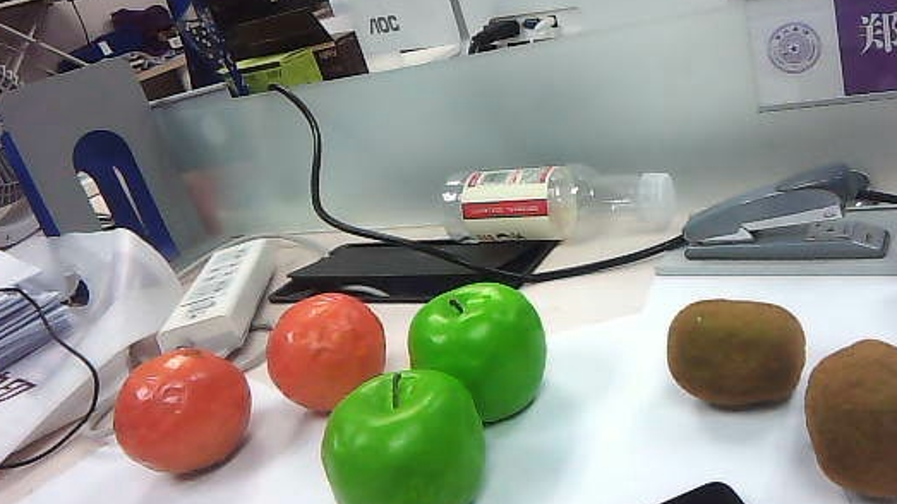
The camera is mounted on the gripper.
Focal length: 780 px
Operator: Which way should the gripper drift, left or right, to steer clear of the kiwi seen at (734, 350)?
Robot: left
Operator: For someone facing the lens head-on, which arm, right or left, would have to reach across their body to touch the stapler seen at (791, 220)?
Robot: right
